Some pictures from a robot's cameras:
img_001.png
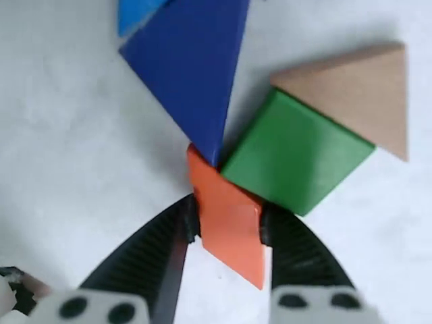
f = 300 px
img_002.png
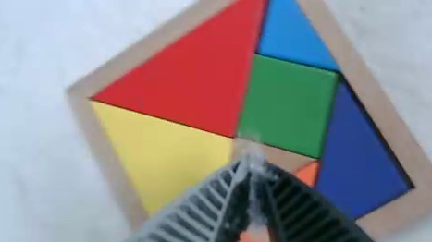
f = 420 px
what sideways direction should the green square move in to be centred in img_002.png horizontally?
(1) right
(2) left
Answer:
(2) left
